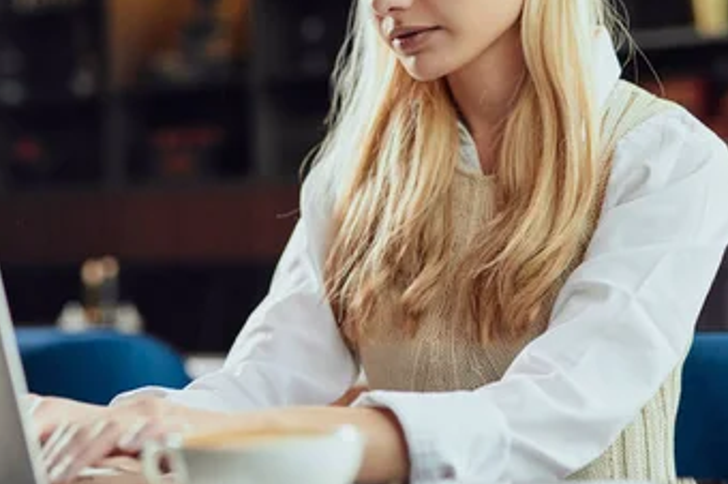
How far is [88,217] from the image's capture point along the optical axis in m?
6.31

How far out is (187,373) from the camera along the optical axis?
3.03 metres

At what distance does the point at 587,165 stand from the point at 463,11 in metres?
0.17

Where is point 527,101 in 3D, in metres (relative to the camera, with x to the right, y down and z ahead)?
(0.15, -0.13, 1.47)

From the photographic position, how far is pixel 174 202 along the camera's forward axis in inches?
240

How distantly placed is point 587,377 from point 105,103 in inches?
209

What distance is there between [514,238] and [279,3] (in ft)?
15.7

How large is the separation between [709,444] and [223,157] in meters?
4.83

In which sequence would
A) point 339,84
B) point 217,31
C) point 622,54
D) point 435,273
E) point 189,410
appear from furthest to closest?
1. point 217,31
2. point 622,54
3. point 339,84
4. point 435,273
5. point 189,410

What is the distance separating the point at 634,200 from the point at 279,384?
38 cm

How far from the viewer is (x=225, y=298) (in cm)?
603

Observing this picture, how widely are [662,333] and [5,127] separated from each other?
18.8 feet

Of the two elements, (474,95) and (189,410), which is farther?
(474,95)

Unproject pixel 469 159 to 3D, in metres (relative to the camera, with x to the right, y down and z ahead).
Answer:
(0.10, -0.08, 1.55)

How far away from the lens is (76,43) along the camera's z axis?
662 cm

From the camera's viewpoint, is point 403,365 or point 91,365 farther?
point 91,365

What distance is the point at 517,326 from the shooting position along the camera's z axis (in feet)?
4.63

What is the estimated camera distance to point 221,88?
6.11 metres

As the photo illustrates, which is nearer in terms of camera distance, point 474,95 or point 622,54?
point 474,95

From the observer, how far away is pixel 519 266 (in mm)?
1386

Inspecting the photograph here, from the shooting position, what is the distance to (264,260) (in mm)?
5928

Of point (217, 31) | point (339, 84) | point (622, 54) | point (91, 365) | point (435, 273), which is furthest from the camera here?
point (217, 31)

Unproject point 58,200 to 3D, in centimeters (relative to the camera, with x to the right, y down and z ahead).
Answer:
(-122, -17, 637)
